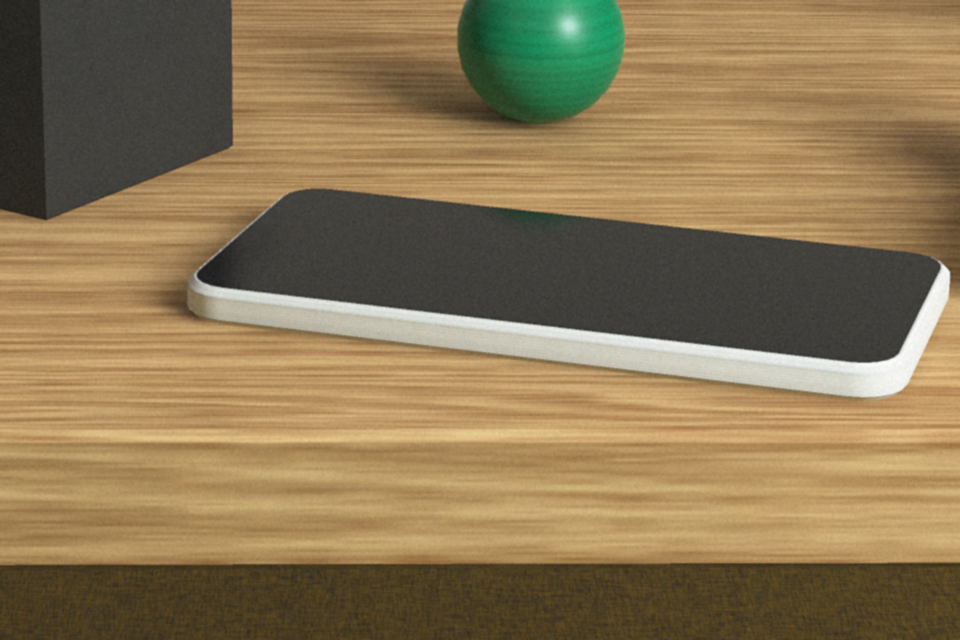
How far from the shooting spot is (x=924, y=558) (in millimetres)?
654

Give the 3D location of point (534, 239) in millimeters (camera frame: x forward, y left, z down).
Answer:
(725, -12, -18)

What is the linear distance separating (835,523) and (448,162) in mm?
190

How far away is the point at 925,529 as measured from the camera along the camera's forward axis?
2.138ft

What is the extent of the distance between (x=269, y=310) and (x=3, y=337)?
0.06 metres

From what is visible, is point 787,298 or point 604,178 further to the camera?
point 604,178

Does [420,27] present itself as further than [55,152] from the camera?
Yes

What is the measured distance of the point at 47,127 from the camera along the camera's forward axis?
74.9cm

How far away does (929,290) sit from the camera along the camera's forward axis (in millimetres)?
698

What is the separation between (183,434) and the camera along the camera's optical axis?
63.9 centimetres

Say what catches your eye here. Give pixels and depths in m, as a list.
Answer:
- phone [580, 292]: 0.693 m

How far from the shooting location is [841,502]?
64.9 cm

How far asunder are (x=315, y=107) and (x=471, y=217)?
120 millimetres

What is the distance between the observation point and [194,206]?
0.77 m

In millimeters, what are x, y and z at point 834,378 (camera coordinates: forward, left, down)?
(657, -71, 12)

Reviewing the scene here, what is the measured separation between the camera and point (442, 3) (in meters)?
0.95

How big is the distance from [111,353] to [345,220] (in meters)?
0.08

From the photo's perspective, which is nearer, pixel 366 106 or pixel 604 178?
pixel 604 178
